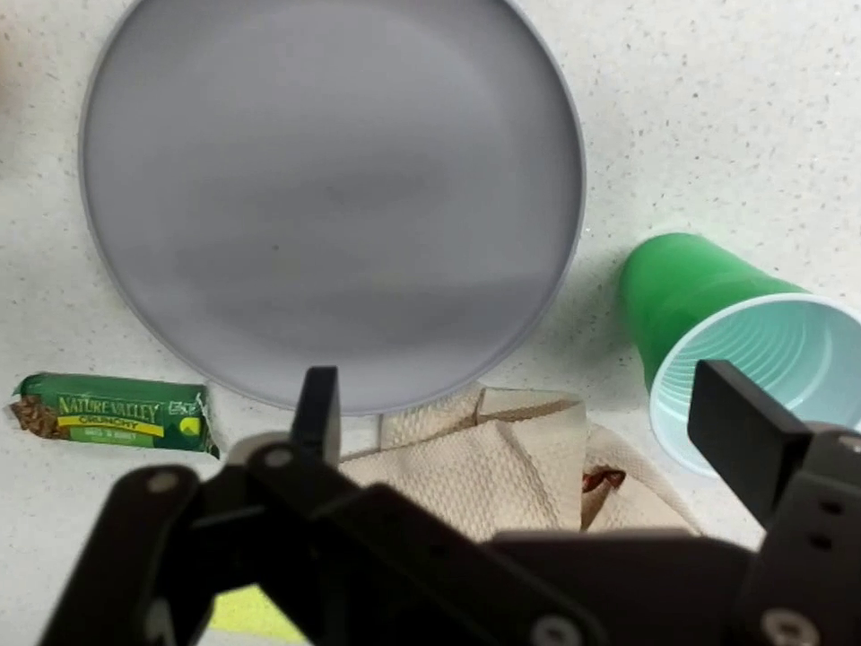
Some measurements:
> What's the green-wrapped snack bar at (117, 414)'s width?
(A) 4.2 cm
(B) 1.3 cm
(C) 7.6 cm
(D) 2.4 cm
A
> Based on this photo, what's the distance between the crumpled beige cloth at (475, 467) and the green-wrapped snack bar at (117, 414)?
(A) 22.5 cm
(B) 46.2 cm
A
> I'm trying to tell which is farther from the camera, the grey round plate at (334, 180) or the crumpled beige cloth at (475, 467).
(A) the crumpled beige cloth
(B) the grey round plate
A
> Next: overall length of the green-wrapped snack bar at (117, 414).
(A) 12.4 cm
(B) 8.7 cm
(C) 6.1 cm
A
> From the camera, how far is the green-wrapped snack bar at (117, 414)?
(A) 27.0 cm
(B) 40.9 cm
B
